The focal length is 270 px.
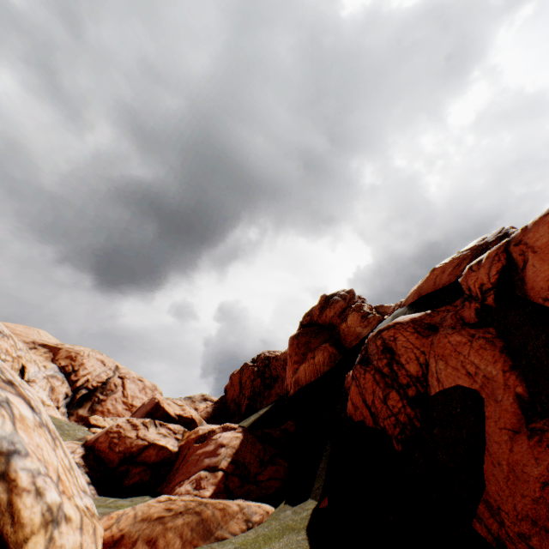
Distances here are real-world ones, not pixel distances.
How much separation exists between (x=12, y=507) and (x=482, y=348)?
36.8ft

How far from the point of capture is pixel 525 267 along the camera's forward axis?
28.8ft

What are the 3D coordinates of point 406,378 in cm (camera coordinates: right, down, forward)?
(520, 412, 1084)

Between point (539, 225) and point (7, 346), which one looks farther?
point (7, 346)

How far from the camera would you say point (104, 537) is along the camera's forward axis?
9086 mm

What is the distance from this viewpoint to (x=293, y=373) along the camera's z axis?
28844 mm

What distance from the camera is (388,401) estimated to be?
10852 millimetres

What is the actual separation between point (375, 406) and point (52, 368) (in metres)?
62.4

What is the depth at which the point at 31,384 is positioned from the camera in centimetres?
4488

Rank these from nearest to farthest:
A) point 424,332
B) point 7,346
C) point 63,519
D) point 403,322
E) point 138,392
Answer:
1. point 63,519
2. point 424,332
3. point 403,322
4. point 7,346
5. point 138,392

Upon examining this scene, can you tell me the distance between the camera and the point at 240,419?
3981 centimetres

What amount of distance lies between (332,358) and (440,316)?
1610cm

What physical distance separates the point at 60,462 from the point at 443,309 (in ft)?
43.1

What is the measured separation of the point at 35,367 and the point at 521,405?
2525 inches

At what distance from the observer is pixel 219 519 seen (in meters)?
10.4

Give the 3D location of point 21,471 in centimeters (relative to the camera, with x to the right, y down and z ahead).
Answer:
(-343, 267, 373)

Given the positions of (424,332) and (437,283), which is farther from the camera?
(437,283)

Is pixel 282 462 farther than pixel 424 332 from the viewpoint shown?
Yes

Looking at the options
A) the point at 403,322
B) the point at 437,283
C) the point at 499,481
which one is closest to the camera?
the point at 499,481

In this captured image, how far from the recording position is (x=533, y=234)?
860 cm

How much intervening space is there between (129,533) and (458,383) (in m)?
12.2

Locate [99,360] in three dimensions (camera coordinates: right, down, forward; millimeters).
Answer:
(-38613, 19069, 60719)

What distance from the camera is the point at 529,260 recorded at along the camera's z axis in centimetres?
862
